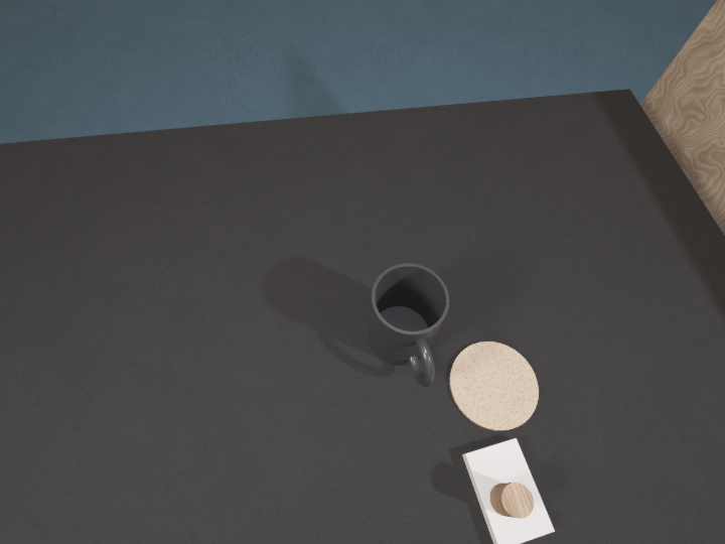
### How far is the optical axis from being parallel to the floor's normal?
roughly 28 deg

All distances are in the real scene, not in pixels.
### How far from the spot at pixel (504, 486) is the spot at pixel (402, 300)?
roughly 206 mm

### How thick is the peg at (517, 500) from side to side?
roughly 27 mm

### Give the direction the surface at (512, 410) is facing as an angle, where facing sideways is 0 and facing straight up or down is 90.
roughly 90 deg

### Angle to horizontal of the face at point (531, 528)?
roughly 0 deg

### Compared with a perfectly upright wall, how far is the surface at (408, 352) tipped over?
roughly 0 deg

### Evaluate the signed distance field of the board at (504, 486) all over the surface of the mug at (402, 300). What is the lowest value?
roughly 76 mm

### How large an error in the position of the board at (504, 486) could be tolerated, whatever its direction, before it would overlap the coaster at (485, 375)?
roughly 9 mm

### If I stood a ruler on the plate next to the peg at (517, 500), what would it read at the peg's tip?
roughly 37 mm

